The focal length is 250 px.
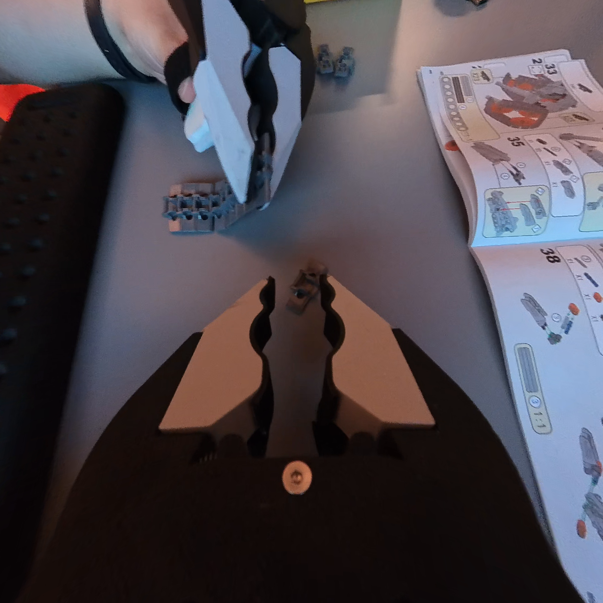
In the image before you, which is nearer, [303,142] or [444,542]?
[444,542]

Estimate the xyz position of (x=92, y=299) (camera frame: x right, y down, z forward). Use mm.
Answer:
(-152, -1, 184)

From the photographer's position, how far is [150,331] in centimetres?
17.3

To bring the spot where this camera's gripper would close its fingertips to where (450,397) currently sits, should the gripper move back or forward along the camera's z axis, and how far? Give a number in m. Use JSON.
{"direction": "back", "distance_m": 0.083}

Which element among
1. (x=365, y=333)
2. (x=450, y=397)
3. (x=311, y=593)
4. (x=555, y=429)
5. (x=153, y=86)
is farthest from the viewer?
(x=153, y=86)

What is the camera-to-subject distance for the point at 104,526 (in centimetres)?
4.7

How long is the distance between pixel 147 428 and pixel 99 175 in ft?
0.777

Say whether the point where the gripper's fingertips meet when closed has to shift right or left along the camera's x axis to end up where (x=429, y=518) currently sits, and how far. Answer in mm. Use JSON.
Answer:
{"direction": "right", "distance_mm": 24}

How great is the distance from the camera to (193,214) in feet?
0.624

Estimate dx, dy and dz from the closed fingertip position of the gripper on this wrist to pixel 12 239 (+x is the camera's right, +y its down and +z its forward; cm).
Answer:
(-20.3, -3.1, 2.6)

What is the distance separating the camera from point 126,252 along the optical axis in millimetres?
194

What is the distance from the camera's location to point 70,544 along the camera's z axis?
0.148ft

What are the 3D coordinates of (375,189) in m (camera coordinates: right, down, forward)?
(0.057, -0.086, 0.194)

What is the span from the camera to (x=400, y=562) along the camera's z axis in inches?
1.58

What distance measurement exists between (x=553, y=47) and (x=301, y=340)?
0.342m

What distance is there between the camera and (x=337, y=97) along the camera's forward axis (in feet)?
0.748

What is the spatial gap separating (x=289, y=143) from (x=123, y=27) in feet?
0.524

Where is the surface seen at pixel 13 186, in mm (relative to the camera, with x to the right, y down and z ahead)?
(-223, -89, 196)

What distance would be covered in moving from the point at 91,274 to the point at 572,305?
32.0 centimetres

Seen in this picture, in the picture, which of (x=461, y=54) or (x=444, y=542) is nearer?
(x=444, y=542)

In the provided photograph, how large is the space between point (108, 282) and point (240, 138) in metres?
0.143

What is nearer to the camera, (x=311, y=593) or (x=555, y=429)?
(x=311, y=593)

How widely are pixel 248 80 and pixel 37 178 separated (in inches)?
7.07

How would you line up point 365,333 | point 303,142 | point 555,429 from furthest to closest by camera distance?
point 303,142 → point 555,429 → point 365,333

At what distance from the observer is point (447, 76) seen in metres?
0.221

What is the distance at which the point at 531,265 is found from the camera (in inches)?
6.20

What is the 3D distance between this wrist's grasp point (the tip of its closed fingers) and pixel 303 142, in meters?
0.137
